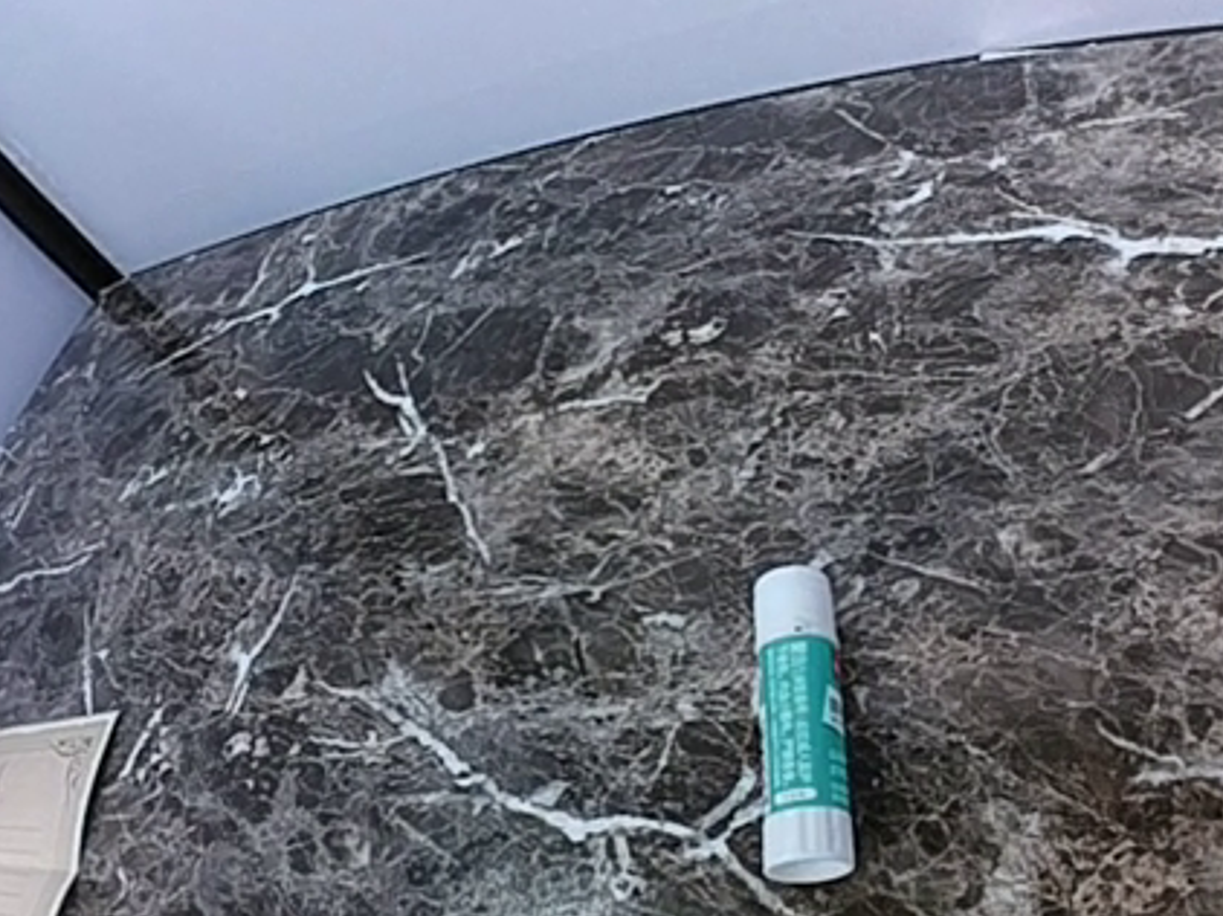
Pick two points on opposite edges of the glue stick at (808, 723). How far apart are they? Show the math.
Physical span ~ 2.1 cm
Opposite edges: (764, 725), (842, 723)
Span in the image = sqrt((842 - 764)**2 + (725 - 723)**2) = 78 px
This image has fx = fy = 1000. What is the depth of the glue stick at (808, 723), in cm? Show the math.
Distance from the camera = focal length * physical span / span in the image = 1000 * 2.1 / 78 = 26.9 cm
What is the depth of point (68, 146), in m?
0.733
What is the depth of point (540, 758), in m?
0.315
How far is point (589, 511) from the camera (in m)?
0.371
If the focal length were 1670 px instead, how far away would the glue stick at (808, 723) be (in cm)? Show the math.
Distance from the camera = focal length * physical span / span in the image = 1670 * 2.1 / 78 = 45.0 cm
